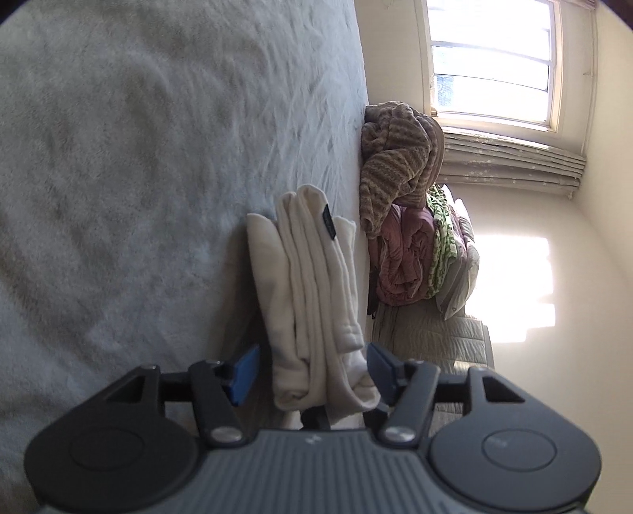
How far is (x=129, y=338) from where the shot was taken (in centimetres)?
9.4

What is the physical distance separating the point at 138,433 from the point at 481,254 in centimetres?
222.5

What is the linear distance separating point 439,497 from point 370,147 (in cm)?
101.9

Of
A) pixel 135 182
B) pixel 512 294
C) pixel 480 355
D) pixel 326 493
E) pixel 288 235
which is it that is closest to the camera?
pixel 326 493

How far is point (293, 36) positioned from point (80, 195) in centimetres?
28.4

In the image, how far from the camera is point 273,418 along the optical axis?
234 mm

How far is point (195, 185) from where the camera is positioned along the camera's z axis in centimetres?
13.1

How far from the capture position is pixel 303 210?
186 mm

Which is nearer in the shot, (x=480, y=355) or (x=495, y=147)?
(x=480, y=355)

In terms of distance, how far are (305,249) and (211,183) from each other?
69 mm

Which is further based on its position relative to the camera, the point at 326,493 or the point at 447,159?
the point at 447,159

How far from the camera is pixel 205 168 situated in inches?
5.41

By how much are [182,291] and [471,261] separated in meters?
1.34

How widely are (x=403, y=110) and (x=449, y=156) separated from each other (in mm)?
1758

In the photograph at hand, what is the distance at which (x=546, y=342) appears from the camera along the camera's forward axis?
1.33 metres

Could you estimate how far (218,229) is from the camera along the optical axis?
158mm

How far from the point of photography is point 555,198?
2.22 m

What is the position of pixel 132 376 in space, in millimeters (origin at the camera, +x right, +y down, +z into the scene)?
(-61, 33, 83)

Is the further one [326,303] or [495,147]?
[495,147]

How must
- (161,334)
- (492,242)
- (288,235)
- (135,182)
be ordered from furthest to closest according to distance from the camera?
1. (492,242)
2. (288,235)
3. (161,334)
4. (135,182)

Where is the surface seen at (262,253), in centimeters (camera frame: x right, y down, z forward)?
(-2.9, -1.5, 17.2)

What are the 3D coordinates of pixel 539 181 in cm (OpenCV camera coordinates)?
(223.7, -96.7, 216.7)

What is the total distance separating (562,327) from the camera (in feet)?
4.47
